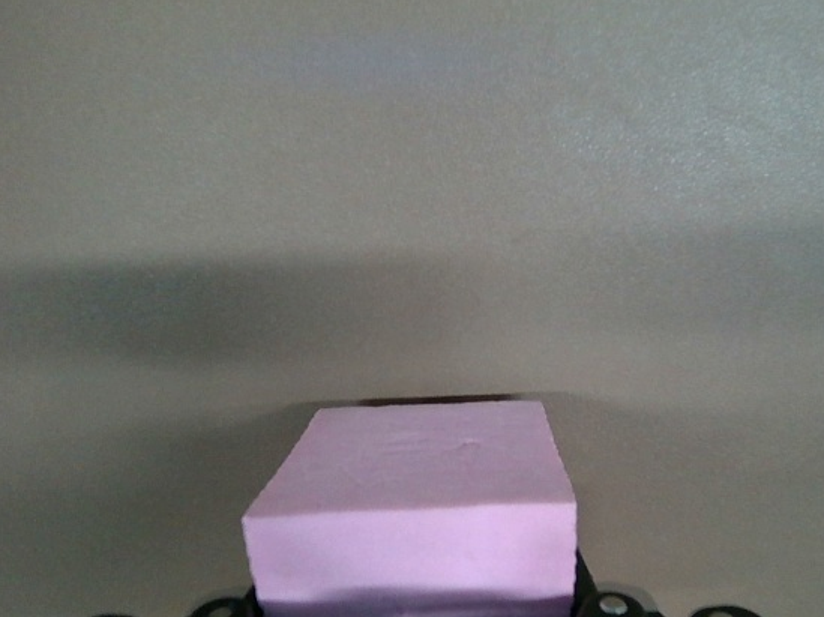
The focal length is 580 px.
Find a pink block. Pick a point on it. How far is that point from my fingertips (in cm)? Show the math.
Where the fingertips would meet: pixel (433, 544), depth ≈ 16.4 cm
Pink block: pixel (410, 536), depth ≈ 10.9 cm
Ahead = object depth − fingertip depth = 10.9 − 16.4 = -5.5 cm
Right of the fingertips ≈ -0.1 cm
Down from the fingertips ≈ -2.1 cm
Distance = √(ahead² + right² + down²) = √((-5.5)² + (-0.1)² + (-2.1)²) = 5.9 cm
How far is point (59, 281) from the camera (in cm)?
17.4
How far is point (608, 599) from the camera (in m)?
0.11
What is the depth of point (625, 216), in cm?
17.0
